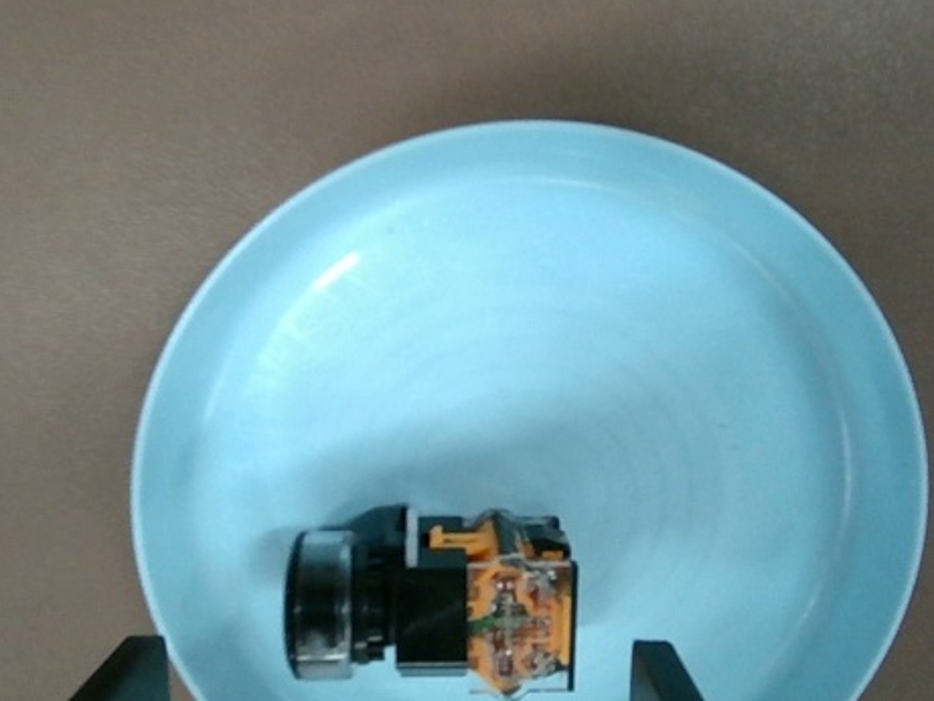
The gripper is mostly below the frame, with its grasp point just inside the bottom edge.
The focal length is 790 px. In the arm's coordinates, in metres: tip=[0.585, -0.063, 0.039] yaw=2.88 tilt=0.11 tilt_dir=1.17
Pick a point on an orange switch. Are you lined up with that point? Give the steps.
Orange switch: pixel (442, 600)
Going straight down, the gripper lands at: (403, 651)
Gap right in the image: about 0.009 m
Gap up in the image: about 0.012 m
Image right, in the arm's axes = (cos(yaw), sin(yaw)) = (cos(2.88), sin(2.88)) = (-0.966, 0.259)
Image up, in the arm's axes = (-sin(yaw), cos(yaw)) = (-0.259, -0.966)
Move = gap right * image right + gap up * image up = 0.009 * (-0.966, 0.259) + 0.012 * (-0.259, -0.966) = (-0.012, -0.009) m
Goal = tip + move = (0.585, -0.063) + (-0.012, -0.009) = (0.573, -0.072) m
Length of the move = sqrt((-0.012)^2 + (-0.009)^2) = 0.015 m
Lined up (within 0.02 m)? 0.015 < 0.02, so yes
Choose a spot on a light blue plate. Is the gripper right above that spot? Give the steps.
Light blue plate: pixel (606, 317)
Going straight down, the gripper lands at: (403, 651)
Gap right in the image: about 0.049 m
Gap up in the image: about 0.071 m
Image right, in the arm's axes = (cos(yaw), sin(yaw)) = (cos(2.88), sin(2.88)) = (-0.966, 0.259)
Image up, in the arm's axes = (-sin(yaw), cos(yaw)) = (-0.259, -0.966)
Move = gap right * image right + gap up * image up = 0.049 * (-0.966, 0.259) + 0.071 * (-0.259, -0.966) = (-0.066, -0.056) m
Goal = tip + move = (0.585, -0.063) + (-0.066, -0.056) = (0.519, -0.119) m
Length of the move = sqrt((-0.066)^2 + (-0.056)^2) = 0.087 m
Lined up (within 0.02 m)? 0.087 >= 0.02, so no
